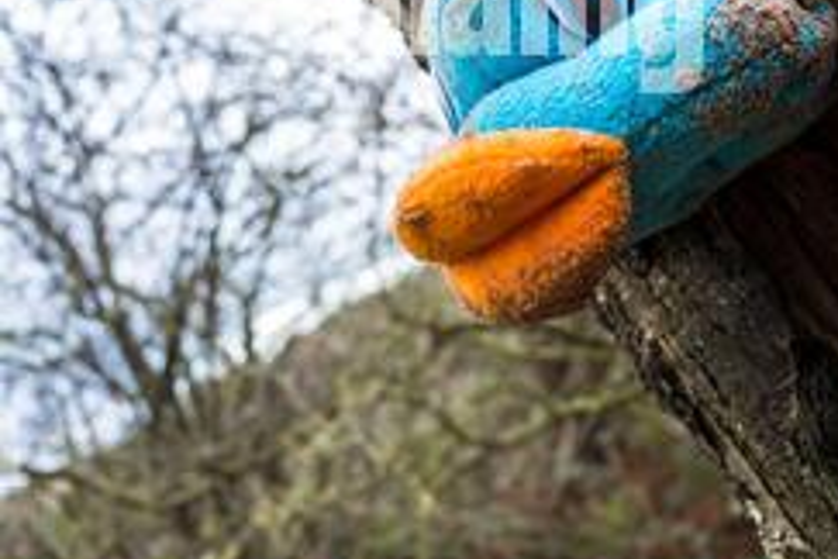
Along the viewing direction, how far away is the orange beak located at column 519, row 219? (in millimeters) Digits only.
896
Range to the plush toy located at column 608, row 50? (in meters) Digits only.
0.898
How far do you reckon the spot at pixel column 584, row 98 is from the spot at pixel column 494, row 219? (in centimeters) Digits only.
5.3
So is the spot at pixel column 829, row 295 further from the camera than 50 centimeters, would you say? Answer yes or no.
yes
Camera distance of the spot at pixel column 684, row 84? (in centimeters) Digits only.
89.2
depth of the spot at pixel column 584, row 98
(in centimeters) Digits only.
89.1
